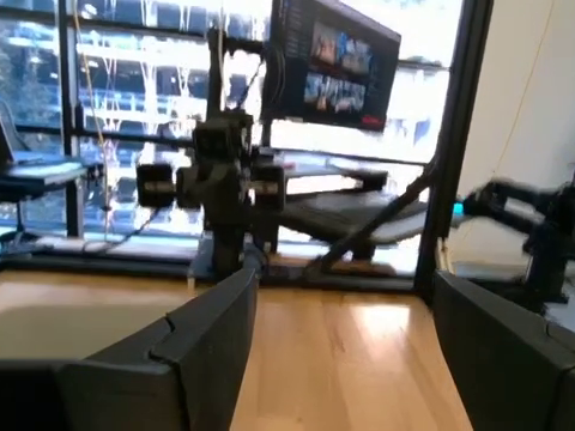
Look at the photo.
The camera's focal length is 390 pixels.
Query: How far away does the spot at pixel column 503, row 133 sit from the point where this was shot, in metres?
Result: Around 2.84m
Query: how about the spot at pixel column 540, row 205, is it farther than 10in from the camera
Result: Yes
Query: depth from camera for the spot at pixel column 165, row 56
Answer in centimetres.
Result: Around 306cm
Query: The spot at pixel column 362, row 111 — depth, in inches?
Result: Around 52in
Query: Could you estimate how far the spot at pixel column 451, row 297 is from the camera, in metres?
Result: Around 0.09m
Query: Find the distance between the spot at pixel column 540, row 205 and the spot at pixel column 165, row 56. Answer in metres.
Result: Around 3.00m
